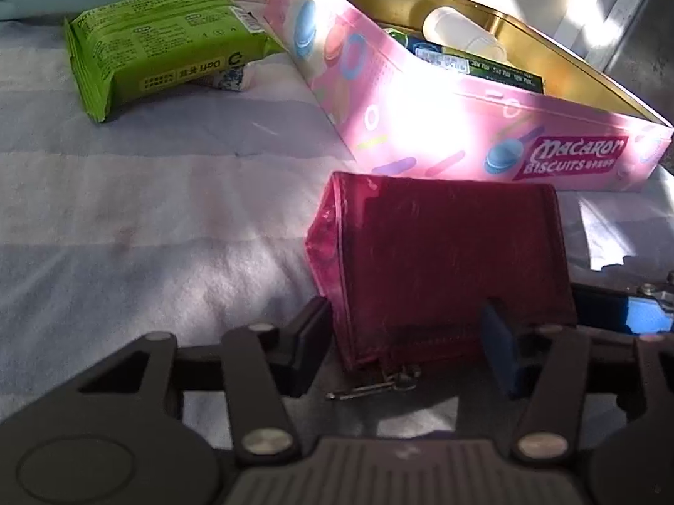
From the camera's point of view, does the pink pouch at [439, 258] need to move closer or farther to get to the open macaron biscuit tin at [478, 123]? farther
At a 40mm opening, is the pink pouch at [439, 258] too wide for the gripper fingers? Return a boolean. true
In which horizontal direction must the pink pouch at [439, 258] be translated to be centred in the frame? left
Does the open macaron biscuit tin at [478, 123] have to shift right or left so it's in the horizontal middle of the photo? left
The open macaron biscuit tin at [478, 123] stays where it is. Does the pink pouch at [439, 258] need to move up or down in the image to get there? up
